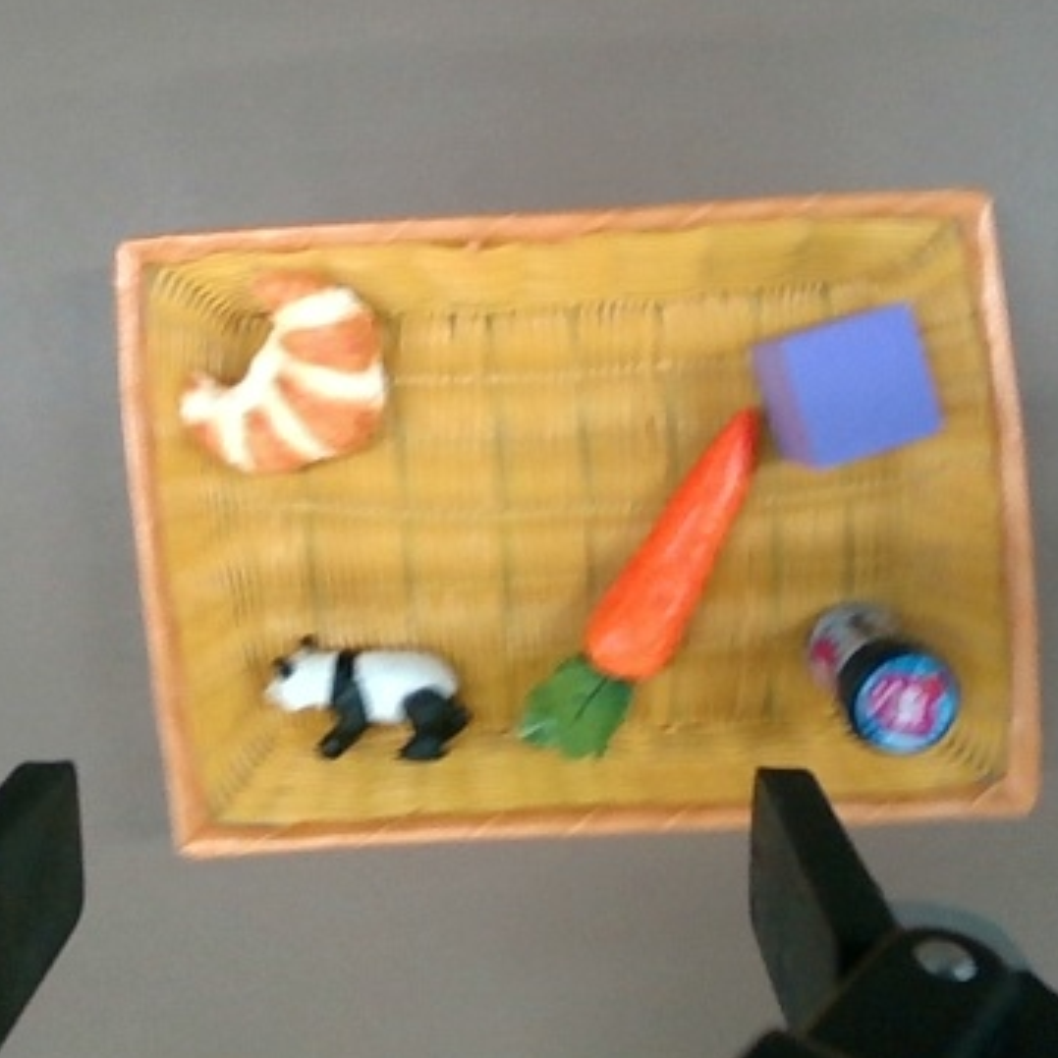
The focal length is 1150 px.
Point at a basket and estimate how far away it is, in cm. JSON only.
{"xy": [567, 349], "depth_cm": 57.3}
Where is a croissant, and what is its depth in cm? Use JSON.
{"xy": [310, 399], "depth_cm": 52.6}
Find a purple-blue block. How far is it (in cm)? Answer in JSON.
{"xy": [847, 384], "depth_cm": 50.6}
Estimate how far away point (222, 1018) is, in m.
0.588
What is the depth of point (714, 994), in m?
0.583
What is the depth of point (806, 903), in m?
0.123
